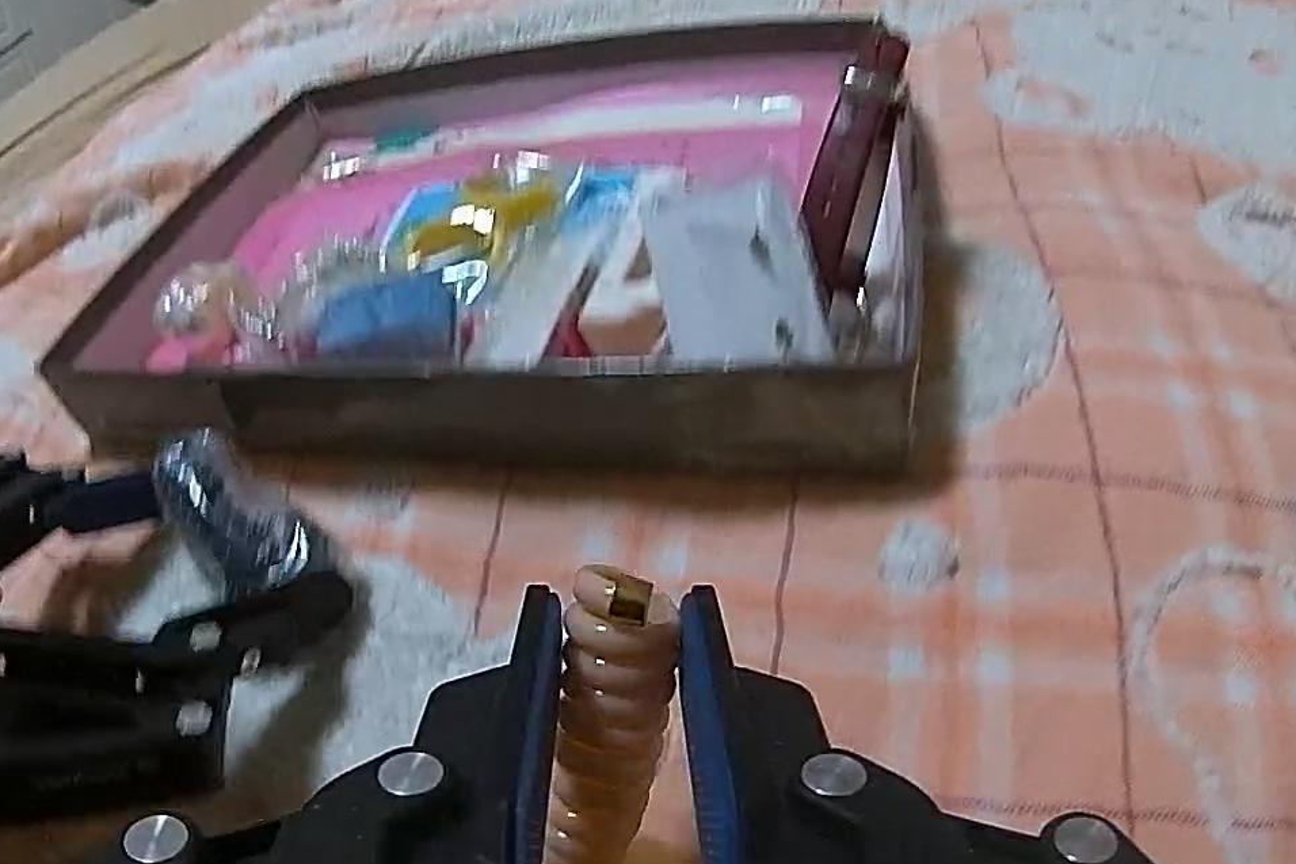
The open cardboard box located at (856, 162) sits 20.7 cm from the camera.
